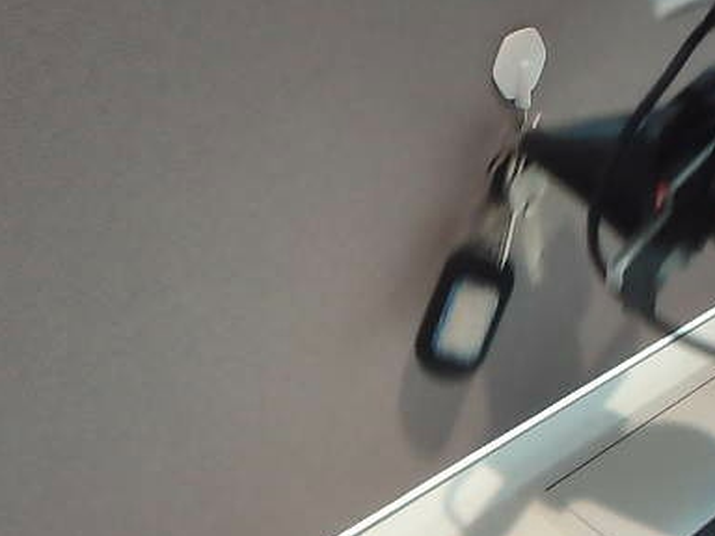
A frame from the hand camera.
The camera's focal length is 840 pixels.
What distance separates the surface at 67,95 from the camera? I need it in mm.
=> The depth is 276 millimetres.
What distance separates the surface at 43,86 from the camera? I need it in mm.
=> The depth is 271 millimetres.
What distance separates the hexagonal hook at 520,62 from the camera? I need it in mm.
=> The depth is 379 millimetres.
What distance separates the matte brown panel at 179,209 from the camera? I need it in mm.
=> The depth is 313 millimetres.
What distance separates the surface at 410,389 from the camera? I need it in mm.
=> The depth is 432 millimetres.
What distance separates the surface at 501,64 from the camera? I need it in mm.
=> The depth is 374 millimetres.
